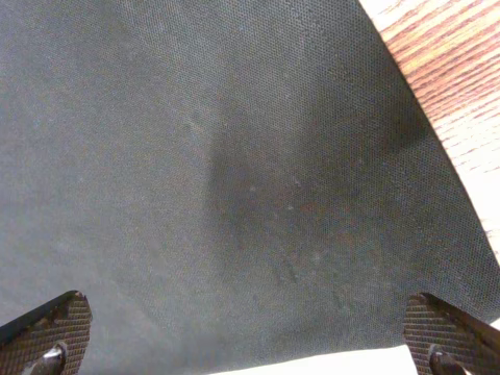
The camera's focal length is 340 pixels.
The fingertips will meet the grey garment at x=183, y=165 after a gripper-frame move of 30 millimeters left, 13 millimeters up and 78 millimeters forward.
